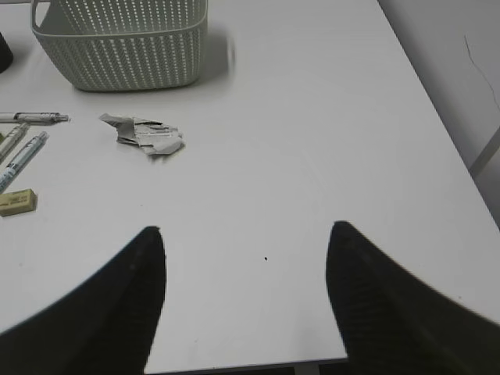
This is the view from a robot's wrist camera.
Prompt: If you kept only the pixel columns with index above width / 2, would the basket near <106, 44> still be visible?
Response: no

Prompt: A vertical line starts at the photo's centre and slides sideways. To reach a side edge without ever crossing the white pen near <16, 134>, which way should it slide, right or left?
Response: right

